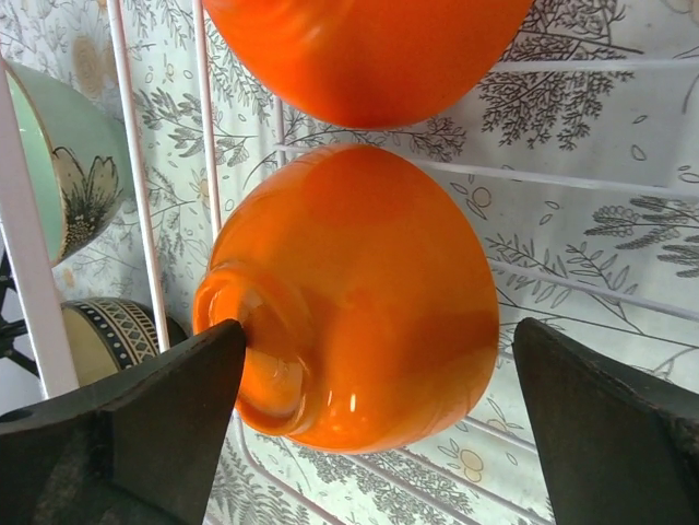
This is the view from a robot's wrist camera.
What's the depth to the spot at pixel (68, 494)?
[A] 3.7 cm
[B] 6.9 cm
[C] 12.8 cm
[B] 6.9 cm
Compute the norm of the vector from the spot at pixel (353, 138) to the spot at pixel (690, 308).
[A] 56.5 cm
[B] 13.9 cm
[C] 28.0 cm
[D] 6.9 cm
[B] 13.9 cm
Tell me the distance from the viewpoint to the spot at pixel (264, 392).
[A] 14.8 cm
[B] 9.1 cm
[A] 14.8 cm
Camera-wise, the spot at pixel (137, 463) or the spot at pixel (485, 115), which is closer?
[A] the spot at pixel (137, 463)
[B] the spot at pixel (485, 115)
[A] the spot at pixel (137, 463)
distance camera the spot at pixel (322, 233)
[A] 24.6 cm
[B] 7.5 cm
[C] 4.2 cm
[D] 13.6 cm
[D] 13.6 cm
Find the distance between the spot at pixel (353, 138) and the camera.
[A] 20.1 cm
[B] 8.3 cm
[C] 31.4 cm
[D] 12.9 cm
[A] 20.1 cm
